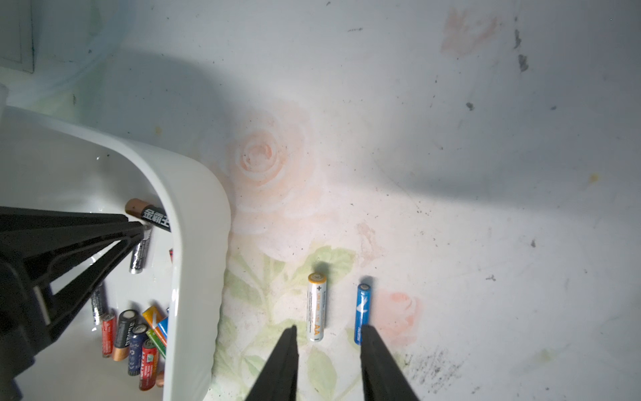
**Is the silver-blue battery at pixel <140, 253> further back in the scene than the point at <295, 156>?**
yes

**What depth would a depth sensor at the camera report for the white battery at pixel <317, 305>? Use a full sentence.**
By my estimate, the white battery at pixel <317, 305> is 0.170 metres from the camera.

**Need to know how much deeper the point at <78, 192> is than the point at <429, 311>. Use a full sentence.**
From the viewpoint, the point at <78, 192> is farther than the point at <429, 311> by approximately 0.036 metres.

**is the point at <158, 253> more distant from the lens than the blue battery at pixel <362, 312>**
yes

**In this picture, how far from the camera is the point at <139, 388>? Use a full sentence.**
By my estimate, the point at <139, 388> is 0.222 metres from the camera.

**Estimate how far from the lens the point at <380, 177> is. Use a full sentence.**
The estimated depth of the point at <380, 177> from the camera is 0.157 metres.

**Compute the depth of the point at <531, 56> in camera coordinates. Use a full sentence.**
Looking through the camera, the point at <531, 56> is about 0.129 metres away.

